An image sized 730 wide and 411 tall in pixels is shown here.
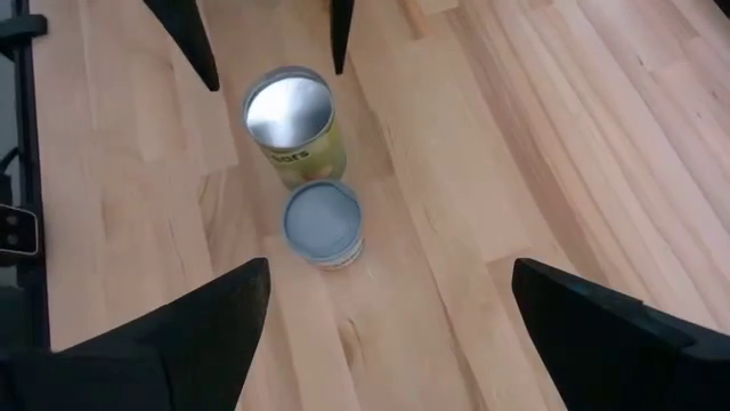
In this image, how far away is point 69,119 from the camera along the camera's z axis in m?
0.385

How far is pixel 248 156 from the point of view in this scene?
1.185ft

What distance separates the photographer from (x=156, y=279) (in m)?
0.329

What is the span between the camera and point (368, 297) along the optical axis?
0.316 meters

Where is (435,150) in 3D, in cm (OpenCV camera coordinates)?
(7.0, -5.6, 35.4)

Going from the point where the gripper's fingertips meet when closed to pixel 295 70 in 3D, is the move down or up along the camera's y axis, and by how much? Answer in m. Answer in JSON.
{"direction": "up", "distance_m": 0.121}

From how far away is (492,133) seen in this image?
357 mm

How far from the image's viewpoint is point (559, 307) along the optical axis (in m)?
0.087

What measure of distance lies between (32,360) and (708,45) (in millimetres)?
547

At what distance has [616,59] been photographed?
376 millimetres

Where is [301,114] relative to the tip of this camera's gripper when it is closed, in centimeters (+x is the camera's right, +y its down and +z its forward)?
(-5.4, -8.6, 15.6)

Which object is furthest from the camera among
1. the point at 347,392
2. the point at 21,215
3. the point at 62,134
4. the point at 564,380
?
the point at 62,134

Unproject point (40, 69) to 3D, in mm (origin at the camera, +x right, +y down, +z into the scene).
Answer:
(-355, -154, 407)

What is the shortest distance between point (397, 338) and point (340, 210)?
0.382ft

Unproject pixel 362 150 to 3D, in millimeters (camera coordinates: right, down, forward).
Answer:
(0, -56, 358)

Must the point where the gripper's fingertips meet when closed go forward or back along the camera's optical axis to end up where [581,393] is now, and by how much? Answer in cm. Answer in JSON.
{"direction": "back", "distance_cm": 2.9}

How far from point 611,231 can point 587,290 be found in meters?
0.296

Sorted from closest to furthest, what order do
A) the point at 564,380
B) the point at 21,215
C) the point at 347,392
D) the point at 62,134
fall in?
the point at 564,380 → the point at 347,392 → the point at 21,215 → the point at 62,134

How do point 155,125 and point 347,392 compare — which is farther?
point 155,125

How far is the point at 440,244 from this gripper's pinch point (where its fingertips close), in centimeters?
22.6

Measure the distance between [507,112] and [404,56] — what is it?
0.394ft

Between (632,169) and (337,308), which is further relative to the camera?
(632,169)

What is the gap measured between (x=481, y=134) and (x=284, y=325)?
25.2cm

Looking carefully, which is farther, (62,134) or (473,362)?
(62,134)

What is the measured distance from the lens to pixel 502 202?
33.6 cm

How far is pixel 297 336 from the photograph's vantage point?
12.17 inches

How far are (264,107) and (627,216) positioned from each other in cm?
32.4
